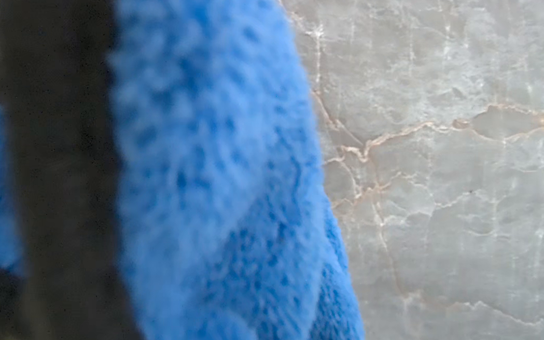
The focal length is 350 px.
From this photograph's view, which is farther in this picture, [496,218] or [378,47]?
[496,218]

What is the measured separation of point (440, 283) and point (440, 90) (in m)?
0.085

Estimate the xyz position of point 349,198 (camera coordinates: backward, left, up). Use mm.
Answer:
(-160, -32, -10)

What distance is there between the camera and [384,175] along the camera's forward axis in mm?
168

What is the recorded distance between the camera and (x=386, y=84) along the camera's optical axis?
0.164m

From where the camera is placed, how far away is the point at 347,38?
0.498 ft

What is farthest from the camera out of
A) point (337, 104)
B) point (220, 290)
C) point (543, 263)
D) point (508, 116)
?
point (543, 263)

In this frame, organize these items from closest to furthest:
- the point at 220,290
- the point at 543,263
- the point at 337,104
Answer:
1. the point at 220,290
2. the point at 337,104
3. the point at 543,263

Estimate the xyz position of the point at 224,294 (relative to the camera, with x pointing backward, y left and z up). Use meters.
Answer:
(-0.070, 0.010, -0.022)

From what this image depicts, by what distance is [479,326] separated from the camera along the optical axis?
20.4 cm

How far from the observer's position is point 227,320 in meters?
0.069

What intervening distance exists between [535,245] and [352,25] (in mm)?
154

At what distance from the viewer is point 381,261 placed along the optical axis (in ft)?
0.563

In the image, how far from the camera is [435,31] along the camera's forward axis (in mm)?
174

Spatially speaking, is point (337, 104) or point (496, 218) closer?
point (337, 104)

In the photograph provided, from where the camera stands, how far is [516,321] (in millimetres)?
216

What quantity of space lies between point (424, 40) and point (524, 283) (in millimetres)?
132

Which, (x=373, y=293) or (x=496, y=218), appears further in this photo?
(x=496, y=218)

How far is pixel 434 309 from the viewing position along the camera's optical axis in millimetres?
189

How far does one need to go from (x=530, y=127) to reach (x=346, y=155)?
11.9cm

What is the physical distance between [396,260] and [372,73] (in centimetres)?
7.9

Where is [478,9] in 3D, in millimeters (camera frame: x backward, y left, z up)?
(-186, -103, 77)

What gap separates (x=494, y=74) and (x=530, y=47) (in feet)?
0.105
